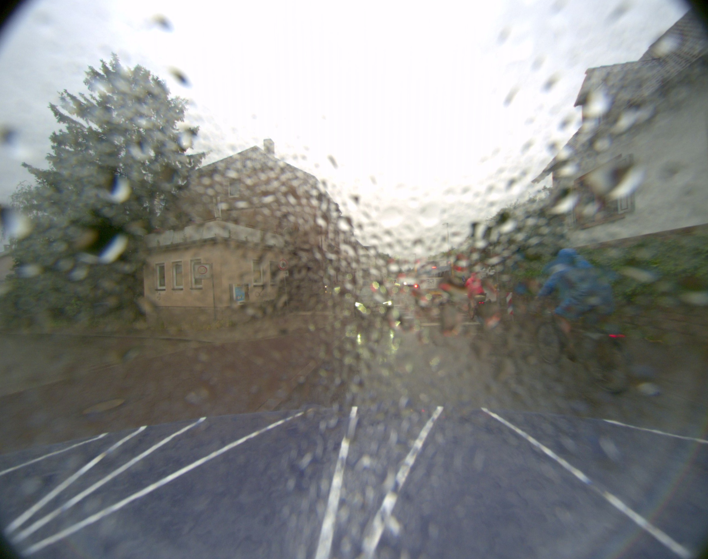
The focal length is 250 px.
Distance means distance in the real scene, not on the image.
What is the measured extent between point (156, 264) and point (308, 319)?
8682 mm

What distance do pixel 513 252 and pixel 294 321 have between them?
10.7 meters

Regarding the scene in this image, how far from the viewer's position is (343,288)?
2308 cm

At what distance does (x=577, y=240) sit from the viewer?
10.5 metres

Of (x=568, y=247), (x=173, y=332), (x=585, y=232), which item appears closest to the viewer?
(x=585, y=232)

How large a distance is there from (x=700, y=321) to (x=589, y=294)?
3.68 metres

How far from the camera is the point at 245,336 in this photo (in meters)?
9.96

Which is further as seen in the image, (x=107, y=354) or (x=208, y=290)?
(x=208, y=290)

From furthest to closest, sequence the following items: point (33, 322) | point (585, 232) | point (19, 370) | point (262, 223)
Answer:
point (33, 322) → point (262, 223) → point (585, 232) → point (19, 370)

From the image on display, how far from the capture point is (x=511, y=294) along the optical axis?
38.9 ft

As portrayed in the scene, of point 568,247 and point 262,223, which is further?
point 262,223

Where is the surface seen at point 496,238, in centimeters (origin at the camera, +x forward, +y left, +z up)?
(1305, -737, 212)

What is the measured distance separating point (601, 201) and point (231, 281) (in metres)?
15.3

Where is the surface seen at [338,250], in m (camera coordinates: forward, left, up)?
(22.13, 1.34, 2.54)

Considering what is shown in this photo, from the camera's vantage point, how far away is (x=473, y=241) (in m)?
13.2

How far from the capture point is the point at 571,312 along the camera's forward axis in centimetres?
321

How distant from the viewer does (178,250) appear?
1241cm

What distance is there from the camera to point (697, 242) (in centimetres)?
623

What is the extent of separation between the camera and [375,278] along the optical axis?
54.3 metres

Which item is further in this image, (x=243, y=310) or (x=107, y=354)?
(x=243, y=310)

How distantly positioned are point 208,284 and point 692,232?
16.1 metres

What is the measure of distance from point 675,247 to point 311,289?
14123 mm

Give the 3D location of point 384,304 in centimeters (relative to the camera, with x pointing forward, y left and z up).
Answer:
(1125, -135, -111)
